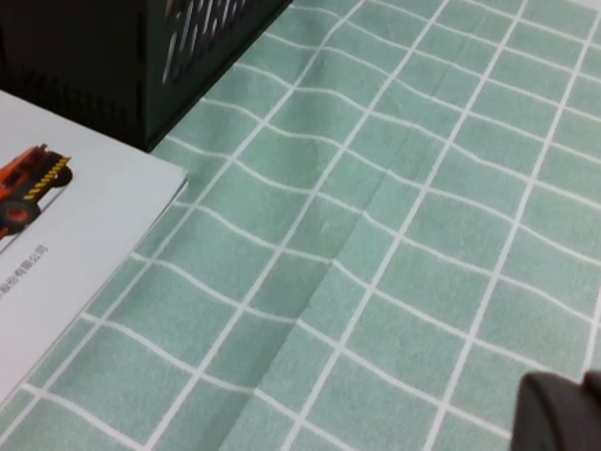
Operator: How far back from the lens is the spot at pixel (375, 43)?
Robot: about 532 millimetres
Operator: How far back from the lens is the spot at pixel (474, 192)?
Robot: about 447 millimetres
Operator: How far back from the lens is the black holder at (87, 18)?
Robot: about 379 millimetres
